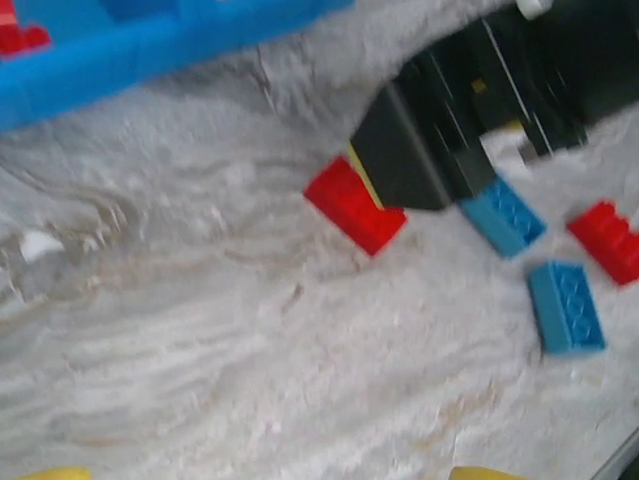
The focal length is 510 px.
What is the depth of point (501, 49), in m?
0.188
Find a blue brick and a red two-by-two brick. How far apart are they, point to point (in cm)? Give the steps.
Blue brick: at (562, 296), depth ≈ 35.0 cm
Red two-by-two brick: at (603, 230), depth ≈ 38.5 cm
Gap across the image ≈ 7.2 cm
Depth gap = 38.5 - 35.0 = 3.5 cm
Straight-line distance = sqrt(gap across the image^2 + depth gap^2) = sqrt(7.2^2 + 3.5^2) = 8.0 cm
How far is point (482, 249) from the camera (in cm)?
37.1
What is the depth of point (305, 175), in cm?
35.0
